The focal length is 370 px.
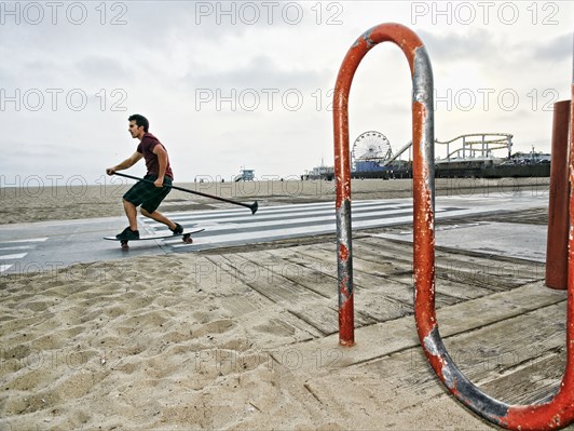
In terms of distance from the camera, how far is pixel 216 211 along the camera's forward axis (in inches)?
378

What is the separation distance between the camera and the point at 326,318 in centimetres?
213

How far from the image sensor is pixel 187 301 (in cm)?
250

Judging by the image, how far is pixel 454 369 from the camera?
46.0 inches

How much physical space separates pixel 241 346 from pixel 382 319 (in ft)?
2.60

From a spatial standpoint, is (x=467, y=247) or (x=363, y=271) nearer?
(x=363, y=271)

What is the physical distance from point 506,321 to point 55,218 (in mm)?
9759

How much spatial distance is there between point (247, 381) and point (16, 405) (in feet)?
2.84

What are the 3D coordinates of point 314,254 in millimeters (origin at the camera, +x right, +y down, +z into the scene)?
(289, 404, 3877)

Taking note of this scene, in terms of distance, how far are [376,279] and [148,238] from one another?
3203 millimetres

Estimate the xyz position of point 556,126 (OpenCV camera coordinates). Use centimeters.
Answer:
(170, -56, 229)

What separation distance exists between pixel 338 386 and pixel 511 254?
9.36ft

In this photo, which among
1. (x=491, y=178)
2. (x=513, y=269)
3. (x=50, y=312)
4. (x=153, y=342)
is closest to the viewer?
(x=153, y=342)

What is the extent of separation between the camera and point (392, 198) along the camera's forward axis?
12.5 m

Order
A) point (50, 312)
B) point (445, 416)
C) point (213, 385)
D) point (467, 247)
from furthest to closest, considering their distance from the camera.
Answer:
point (467, 247), point (50, 312), point (213, 385), point (445, 416)

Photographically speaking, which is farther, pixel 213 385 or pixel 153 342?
pixel 153 342

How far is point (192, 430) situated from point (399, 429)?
67cm

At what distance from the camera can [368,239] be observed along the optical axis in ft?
15.3

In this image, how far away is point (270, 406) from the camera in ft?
4.36

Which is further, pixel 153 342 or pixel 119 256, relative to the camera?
pixel 119 256

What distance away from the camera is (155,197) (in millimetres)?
4805

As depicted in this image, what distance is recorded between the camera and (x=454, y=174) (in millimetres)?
42105

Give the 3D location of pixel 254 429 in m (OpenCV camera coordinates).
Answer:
(-0.11, 0.69, 1.22)
